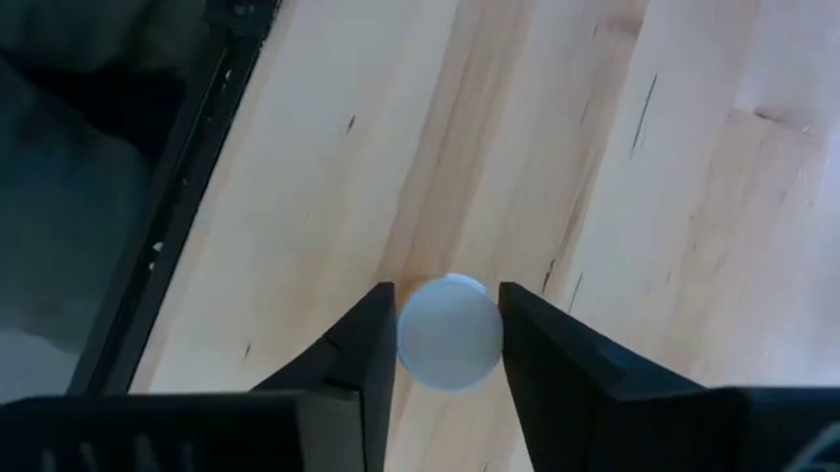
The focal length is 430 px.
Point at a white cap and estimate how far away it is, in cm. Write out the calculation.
Location: (450, 320)
Edges: (450, 274), (450, 391)
Apparent size = 391 - 274 = 117 px
Physical size ≈ 2.7 cm
Distance = focal length · physical size / apparent size = 430 · 2.7 / 117 = 9.9 cm
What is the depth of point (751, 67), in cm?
17.1
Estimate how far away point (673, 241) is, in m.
0.164
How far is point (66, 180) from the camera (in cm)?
15.2
